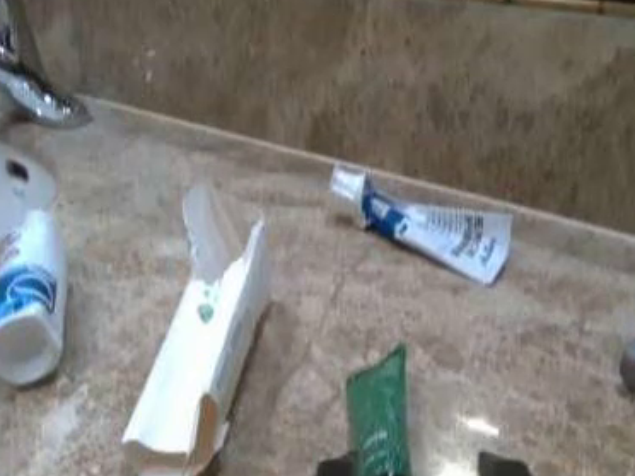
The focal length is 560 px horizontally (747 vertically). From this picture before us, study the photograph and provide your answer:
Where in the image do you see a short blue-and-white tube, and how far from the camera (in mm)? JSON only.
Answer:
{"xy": [21, 319], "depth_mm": 315}

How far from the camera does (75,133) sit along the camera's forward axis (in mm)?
672

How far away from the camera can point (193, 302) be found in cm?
33.6

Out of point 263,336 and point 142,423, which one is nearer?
point 142,423

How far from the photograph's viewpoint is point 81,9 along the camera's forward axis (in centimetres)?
68.9

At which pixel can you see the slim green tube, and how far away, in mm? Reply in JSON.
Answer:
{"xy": [381, 410], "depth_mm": 250}

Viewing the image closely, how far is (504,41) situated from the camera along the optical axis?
0.422 meters

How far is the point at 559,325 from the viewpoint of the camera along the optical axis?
329 millimetres

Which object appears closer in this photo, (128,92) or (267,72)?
(267,72)

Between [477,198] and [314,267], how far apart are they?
15.8cm

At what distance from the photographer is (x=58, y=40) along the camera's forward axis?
0.735 m

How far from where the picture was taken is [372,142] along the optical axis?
524 mm

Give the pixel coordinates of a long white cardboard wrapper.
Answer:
[203, 352]

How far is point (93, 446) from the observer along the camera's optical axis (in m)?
0.288

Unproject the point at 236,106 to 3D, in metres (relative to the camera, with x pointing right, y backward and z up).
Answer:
(-0.083, -0.607, 0.101)

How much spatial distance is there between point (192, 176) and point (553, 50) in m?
0.330

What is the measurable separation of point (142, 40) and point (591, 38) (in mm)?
470

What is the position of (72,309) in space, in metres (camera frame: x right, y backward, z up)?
(-0.160, -0.389, -0.037)

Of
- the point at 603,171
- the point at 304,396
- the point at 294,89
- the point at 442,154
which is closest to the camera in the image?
the point at 304,396

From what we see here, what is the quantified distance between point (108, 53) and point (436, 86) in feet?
1.338
